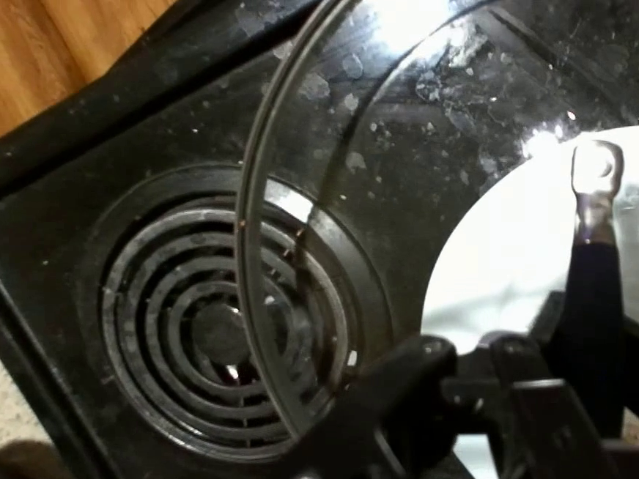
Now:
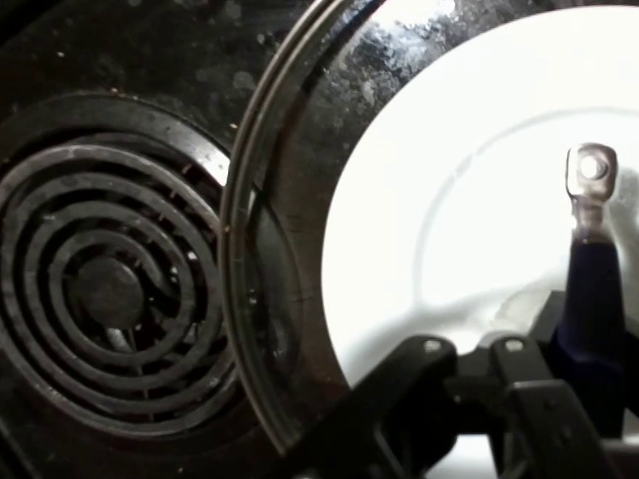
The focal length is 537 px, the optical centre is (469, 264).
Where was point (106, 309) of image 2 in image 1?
[217, 348]
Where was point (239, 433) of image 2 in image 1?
hidden
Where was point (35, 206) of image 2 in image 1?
[164, 258]
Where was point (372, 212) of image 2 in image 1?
[466, 275]
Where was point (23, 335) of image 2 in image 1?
[138, 368]
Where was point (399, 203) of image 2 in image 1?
[489, 269]
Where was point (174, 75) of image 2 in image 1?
[295, 152]
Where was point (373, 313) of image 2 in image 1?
hidden
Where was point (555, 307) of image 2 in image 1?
on the gripper
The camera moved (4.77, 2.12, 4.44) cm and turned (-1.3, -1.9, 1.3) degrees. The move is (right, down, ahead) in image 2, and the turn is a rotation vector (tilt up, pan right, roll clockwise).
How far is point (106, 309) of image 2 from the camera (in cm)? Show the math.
In image 1: (217, 348)
Lens distortion: small
Without the rotation = (217, 348) rotated by (1.3, 1.9, -1.3) degrees = (241, 340)
Shift in x = 241 - 106 = 135 px
Pixels from centre = 241 - 469 = -228 px
Depth = (focal length * move right - pixels from centre * move ahead) / shift = (537 * 4.77 - (-228) * 4.44) / 135 = (2561.49 - (-1012.32)) / 135 = 3573.81 / 135 = 26.5 cm
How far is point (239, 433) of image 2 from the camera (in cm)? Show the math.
In image 1: hidden, so can't triangulate
Depth: about 28.3 cm
